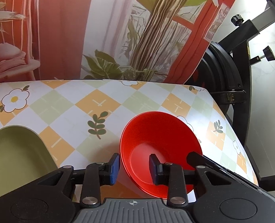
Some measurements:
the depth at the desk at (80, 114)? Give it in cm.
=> 22.6
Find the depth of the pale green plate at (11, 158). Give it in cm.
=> 13.0
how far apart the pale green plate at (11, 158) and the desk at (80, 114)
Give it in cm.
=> 12.9
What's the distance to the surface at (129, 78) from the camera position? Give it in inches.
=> 18.3
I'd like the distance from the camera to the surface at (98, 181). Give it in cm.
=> 7.4
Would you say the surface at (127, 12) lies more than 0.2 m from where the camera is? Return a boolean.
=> true
